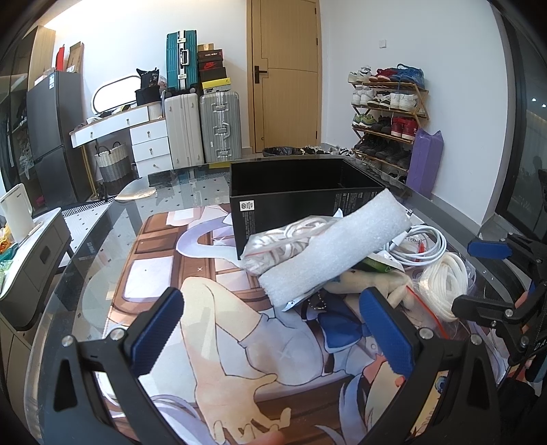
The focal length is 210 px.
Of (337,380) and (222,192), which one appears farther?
(222,192)

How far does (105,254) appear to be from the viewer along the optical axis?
0.230m

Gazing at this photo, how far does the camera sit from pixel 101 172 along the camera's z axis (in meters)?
1.467

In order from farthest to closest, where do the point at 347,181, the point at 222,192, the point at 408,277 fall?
the point at 222,192 → the point at 347,181 → the point at 408,277

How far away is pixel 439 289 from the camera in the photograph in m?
0.143

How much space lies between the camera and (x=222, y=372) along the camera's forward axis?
0.399ft

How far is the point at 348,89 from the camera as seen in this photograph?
182.2cm

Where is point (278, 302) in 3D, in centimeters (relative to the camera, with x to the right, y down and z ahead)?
(0.4, 4.5, 12.1)

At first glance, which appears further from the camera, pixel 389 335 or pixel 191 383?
pixel 191 383

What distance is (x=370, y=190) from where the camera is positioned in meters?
0.207

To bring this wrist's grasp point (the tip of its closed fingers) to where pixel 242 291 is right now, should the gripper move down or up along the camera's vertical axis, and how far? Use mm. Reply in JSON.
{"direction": "down", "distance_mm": 25}

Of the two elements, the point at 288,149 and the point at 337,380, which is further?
the point at 288,149

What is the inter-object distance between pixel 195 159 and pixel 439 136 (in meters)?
2.014

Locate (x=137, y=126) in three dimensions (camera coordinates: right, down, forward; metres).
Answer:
(-1.165, -0.872, 1.388)

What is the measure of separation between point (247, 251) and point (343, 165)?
0.235m

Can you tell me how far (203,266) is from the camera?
216 millimetres

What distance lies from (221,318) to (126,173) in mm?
2064

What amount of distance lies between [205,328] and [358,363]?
0.124 meters

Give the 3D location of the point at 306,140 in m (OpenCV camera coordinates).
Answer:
(0.448, -1.139, 2.545)

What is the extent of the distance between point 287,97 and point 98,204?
2334 mm

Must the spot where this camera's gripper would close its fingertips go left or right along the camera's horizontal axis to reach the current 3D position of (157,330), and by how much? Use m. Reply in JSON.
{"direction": "left", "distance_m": 0.049}

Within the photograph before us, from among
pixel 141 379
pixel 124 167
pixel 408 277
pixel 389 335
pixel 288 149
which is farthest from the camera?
pixel 124 167

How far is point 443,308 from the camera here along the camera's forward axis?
0.425 feet

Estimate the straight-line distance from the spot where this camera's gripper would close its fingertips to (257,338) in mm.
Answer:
55

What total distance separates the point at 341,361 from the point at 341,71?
8.535 ft

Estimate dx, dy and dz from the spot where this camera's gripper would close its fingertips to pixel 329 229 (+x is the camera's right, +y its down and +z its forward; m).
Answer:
(0.029, -0.034, -0.027)

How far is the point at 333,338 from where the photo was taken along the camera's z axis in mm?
145
